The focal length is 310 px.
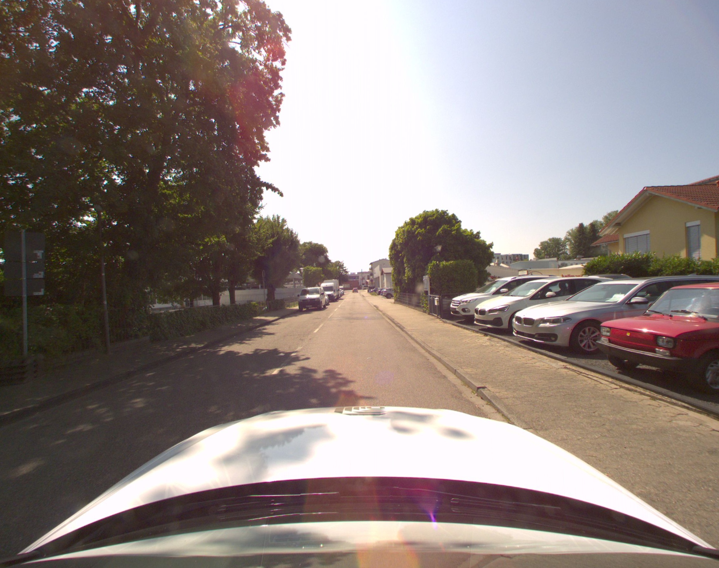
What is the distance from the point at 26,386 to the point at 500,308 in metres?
10.8

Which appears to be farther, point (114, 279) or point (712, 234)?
point (712, 234)

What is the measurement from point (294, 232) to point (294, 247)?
1874mm

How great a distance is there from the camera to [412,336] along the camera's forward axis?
9.87 meters

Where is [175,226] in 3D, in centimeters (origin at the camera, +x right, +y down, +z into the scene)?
(-552, -169, 918)

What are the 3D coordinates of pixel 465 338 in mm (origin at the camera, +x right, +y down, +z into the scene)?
(3018, 1542, 8872)

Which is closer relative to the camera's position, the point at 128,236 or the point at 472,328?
the point at 128,236

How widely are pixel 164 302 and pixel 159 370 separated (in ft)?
34.1

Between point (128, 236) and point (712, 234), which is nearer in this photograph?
point (128, 236)

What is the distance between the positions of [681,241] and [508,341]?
19.2m

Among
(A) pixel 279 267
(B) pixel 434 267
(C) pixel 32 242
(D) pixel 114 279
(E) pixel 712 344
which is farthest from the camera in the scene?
(A) pixel 279 267

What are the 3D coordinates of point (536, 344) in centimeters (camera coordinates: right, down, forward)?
(410, 140, 720)

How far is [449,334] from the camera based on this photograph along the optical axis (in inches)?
388

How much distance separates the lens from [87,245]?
7.98 meters

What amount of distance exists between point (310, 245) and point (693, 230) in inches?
2144

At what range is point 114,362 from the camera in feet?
24.8

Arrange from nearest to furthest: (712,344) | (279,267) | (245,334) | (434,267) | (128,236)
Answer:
(712,344)
(128,236)
(245,334)
(434,267)
(279,267)

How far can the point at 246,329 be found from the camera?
1362 centimetres

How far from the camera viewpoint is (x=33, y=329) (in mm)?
6511

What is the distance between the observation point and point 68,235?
802 centimetres

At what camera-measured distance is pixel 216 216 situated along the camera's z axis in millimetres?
10247

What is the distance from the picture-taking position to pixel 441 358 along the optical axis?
21.5ft

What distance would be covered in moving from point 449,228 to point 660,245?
1385 cm
